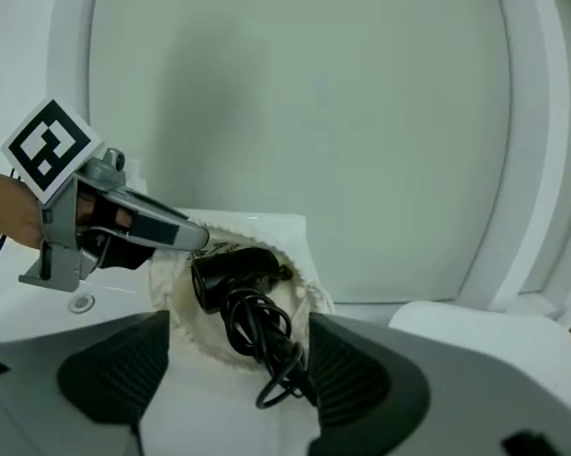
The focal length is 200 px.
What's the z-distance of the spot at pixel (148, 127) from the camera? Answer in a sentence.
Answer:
I'd estimate 492 mm.
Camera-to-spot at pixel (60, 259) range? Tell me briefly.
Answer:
Roughly 96 mm from the viewpoint.
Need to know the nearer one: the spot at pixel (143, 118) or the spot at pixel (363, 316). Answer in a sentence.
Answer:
The spot at pixel (143, 118) is closest.
